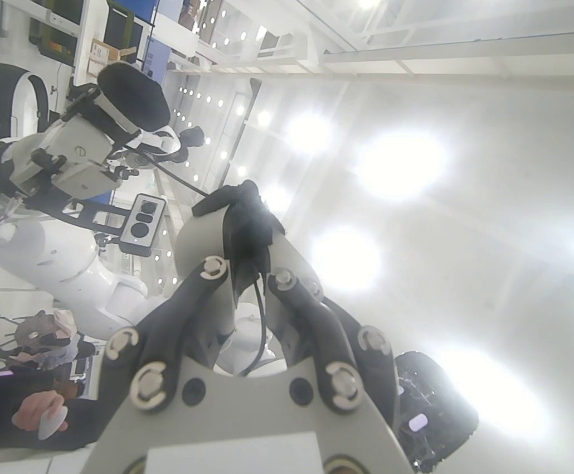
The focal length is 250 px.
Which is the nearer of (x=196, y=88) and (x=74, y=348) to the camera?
(x=74, y=348)

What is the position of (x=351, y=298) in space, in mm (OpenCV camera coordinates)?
(1105, 1065, 4779)

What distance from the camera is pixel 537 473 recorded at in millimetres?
3052

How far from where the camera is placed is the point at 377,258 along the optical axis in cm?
455.5

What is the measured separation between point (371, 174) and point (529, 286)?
246.9cm

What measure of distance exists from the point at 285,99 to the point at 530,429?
20.578ft

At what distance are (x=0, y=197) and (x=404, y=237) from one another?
462.3cm

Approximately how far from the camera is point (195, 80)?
6.486 meters

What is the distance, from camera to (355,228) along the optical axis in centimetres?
477.1

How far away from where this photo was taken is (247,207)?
0.115 metres

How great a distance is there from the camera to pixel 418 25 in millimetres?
4028

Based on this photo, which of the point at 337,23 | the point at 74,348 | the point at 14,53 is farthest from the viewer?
the point at 337,23

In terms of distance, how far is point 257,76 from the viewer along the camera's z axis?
234.43 inches

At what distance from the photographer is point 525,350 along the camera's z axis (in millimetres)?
3394

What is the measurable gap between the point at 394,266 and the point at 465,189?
58.73 inches

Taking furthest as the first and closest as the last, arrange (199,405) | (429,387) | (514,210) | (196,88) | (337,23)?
1. (196,88)
2. (337,23)
3. (514,210)
4. (429,387)
5. (199,405)

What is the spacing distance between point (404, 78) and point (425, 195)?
2.082 m

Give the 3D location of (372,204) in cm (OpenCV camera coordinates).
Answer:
(146.3, -60.0, 461.0)

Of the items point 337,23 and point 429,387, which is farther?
point 337,23

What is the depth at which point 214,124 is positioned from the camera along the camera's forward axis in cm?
647.9

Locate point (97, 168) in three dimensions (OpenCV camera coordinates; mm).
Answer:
(-151, -54, 174)

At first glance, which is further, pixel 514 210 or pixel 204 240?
pixel 514 210

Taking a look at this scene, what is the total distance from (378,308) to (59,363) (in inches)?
184.44
